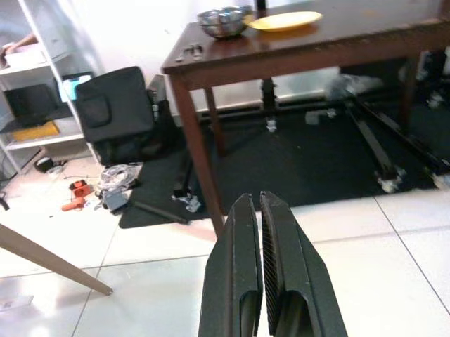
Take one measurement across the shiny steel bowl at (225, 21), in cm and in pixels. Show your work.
Physical size ≈ 12.2 cm
Endpoints: (200, 26), (243, 19)
Size in pixels = √((243 - 200)² + (26 - 19)²) = 44 px
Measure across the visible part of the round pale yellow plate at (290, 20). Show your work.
Physical size ≈ 21.1 cm
Endpoints: (252, 27), (322, 15)
Size in pixels = √((322 - 252)² + (27 - 15)²) = 71 px
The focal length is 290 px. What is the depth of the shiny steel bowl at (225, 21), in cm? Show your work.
Depth = focal length × physical size / size in pixels = 290 × 12.2 / 44 = 80.4 cm
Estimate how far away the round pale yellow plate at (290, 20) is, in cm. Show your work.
Depth = focal length × physical size / size in pixels = 290 × 21.1 / 71 = 86.2 cm
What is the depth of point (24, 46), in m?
1.387
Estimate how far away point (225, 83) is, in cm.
69.8
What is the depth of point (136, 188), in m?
1.367
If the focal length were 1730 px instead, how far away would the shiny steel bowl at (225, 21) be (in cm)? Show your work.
Depth = focal length × physical size / size in pixels = 1730 × 12.2 / 44 = 479.7 cm
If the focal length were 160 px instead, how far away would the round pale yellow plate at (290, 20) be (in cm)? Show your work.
Depth = focal length × physical size / size in pixels = 160 × 21.1 / 71 = 47.5 cm
